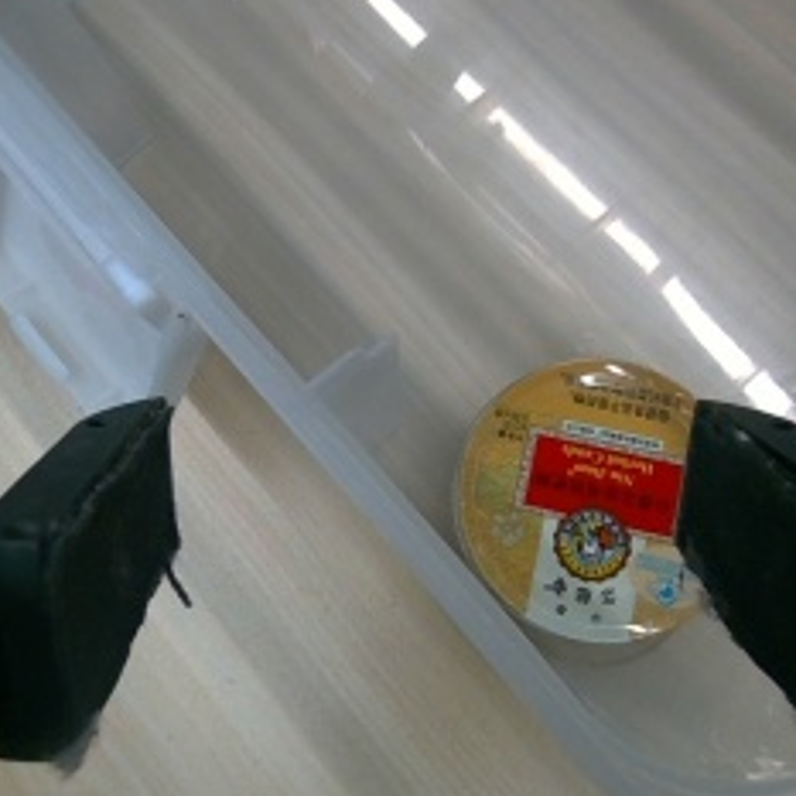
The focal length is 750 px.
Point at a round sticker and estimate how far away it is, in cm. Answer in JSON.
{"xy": [572, 473], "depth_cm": 18.1}
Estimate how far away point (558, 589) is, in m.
0.18
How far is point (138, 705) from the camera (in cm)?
20.7
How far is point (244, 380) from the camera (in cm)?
22.0
